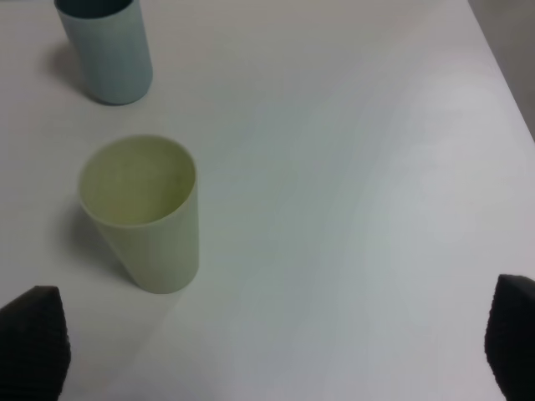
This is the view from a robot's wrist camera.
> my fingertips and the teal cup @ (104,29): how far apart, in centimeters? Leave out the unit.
38.0
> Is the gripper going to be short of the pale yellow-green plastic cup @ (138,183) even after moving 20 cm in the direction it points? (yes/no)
yes
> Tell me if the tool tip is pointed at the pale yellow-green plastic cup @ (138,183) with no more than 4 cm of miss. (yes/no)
no
